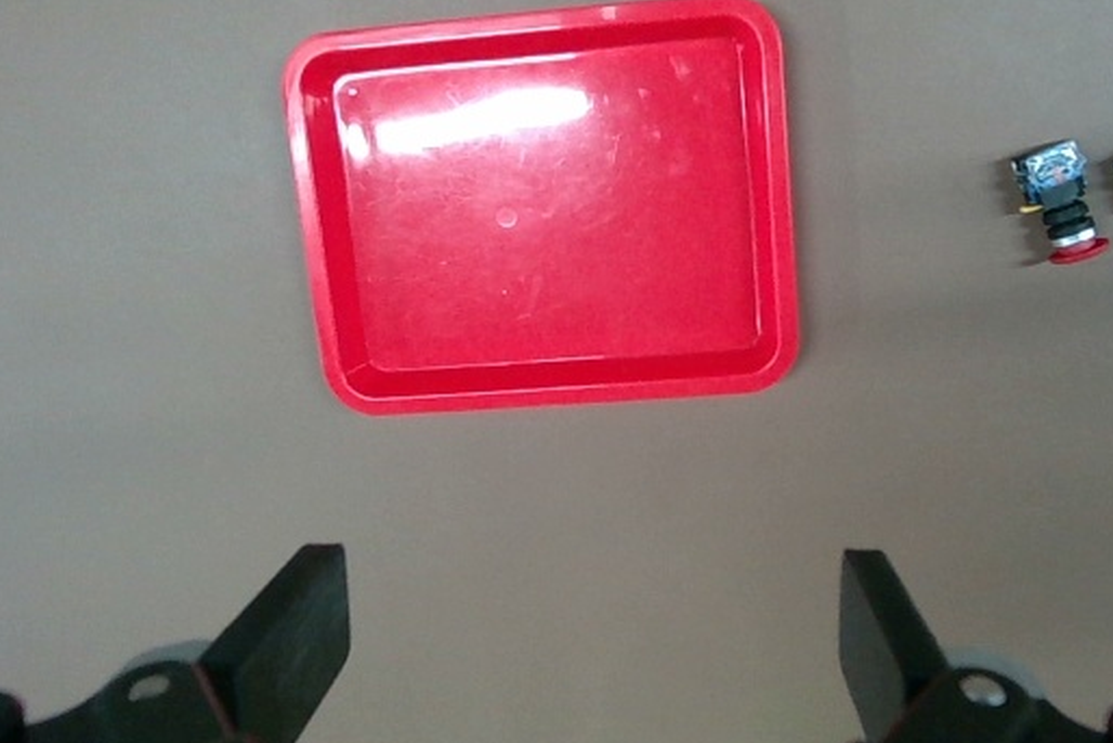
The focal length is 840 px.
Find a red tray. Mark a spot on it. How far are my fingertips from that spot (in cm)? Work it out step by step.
Where the fingertips would meet: at (595, 599), depth ≈ 16.4 cm
Red tray: at (544, 200), depth ≈ 59.3 cm
Ahead = object depth - fingertip depth = 59.3 - 16.4 = 42.9 cm
Right of the fingertips ≈ -6.2 cm
Down from the fingertips ≈ -12.0 cm
Total distance = √(ahead² + right² + down²) = √(42.9² + (-6.2)² + (-12.0)²) = 45.0 cm
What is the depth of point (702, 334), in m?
0.603
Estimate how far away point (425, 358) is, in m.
0.617
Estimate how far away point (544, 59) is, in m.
0.576
